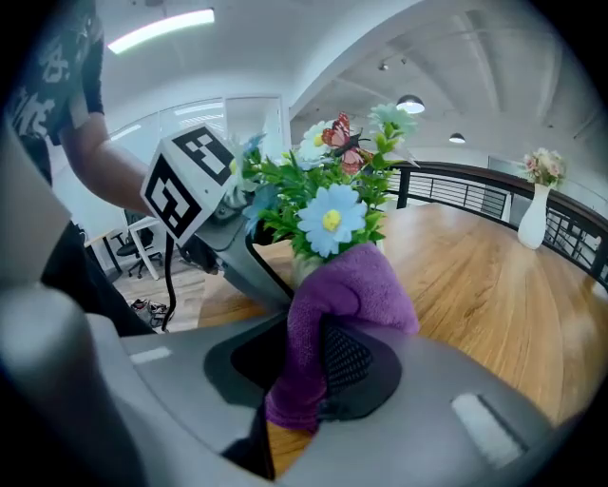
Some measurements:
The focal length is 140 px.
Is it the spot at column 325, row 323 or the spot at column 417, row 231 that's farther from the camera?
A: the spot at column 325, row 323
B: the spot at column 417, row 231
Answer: B
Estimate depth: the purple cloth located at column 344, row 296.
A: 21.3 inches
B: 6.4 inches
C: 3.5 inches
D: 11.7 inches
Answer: C
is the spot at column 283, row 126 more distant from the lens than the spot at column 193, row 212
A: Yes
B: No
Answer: A
